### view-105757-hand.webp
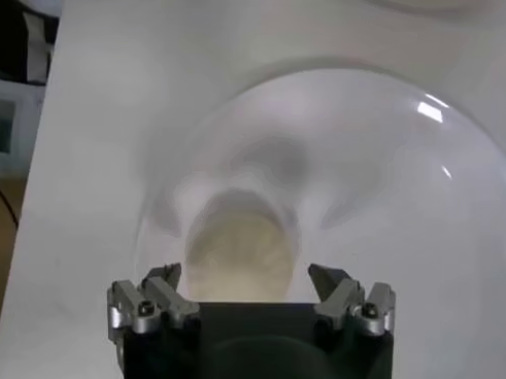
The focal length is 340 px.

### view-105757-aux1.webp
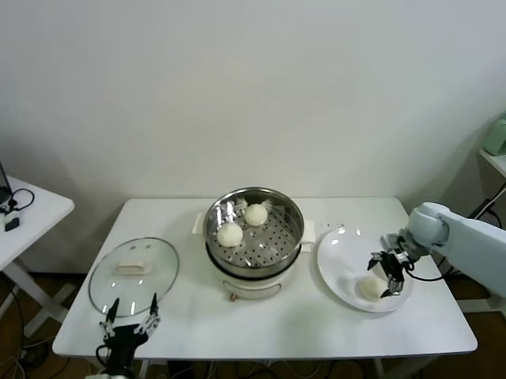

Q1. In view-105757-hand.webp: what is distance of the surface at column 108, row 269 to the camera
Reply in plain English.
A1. Somewhere near 0.257 meters.

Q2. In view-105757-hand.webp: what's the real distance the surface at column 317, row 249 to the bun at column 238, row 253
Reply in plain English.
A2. Approximately 0.063 meters.

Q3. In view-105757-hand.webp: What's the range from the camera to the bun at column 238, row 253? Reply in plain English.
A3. 0.269 meters from the camera.

